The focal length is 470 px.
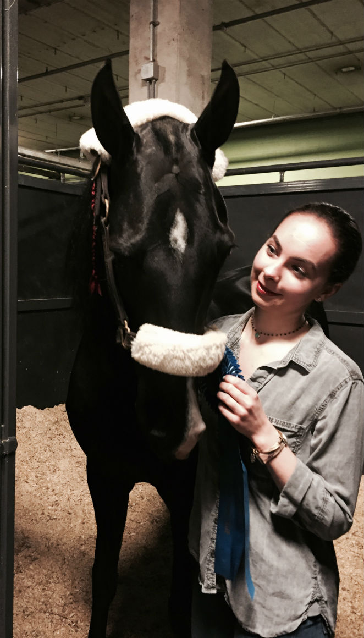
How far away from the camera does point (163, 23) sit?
303cm

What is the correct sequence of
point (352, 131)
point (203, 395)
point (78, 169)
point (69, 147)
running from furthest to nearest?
point (69, 147) > point (352, 131) > point (78, 169) > point (203, 395)

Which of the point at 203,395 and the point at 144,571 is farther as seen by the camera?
the point at 144,571

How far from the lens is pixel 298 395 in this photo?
774mm

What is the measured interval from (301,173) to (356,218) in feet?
16.0

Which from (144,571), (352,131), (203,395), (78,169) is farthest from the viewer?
(352,131)

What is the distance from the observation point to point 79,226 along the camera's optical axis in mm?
1052

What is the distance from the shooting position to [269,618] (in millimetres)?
747

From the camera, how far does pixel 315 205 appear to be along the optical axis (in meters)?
0.82

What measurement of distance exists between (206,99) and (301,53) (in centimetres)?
225

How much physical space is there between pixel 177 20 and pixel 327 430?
305 cm

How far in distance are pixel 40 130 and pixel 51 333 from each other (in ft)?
21.8

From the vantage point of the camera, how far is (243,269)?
223 cm

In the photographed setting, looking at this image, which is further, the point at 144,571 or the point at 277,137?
the point at 277,137

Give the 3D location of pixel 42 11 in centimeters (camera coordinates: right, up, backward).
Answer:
(-123, 270, -413)

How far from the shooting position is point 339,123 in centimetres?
662

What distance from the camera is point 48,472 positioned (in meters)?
2.27

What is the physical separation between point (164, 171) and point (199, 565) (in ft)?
2.35

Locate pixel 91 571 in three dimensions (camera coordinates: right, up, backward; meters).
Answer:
(-0.31, -0.87, -1.62)

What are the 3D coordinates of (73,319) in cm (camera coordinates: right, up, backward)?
(-27, 0, -119)

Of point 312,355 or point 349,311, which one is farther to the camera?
point 349,311

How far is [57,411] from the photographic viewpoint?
289 centimetres

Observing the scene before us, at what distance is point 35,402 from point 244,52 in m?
4.11
